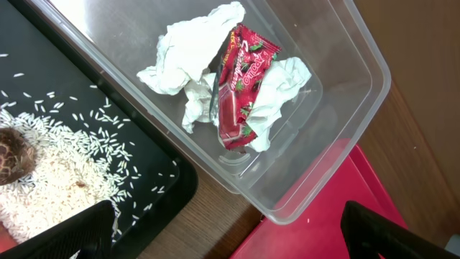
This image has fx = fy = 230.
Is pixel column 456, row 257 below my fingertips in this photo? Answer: yes
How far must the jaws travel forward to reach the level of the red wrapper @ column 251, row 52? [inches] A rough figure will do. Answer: about 7 inches
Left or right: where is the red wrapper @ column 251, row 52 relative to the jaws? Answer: right
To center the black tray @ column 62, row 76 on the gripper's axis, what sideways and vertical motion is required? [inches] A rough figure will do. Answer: left by 6 inches / up by 1 inch
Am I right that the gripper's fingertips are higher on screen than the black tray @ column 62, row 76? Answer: no
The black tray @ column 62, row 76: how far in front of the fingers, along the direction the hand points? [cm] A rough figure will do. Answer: about 14 centimeters
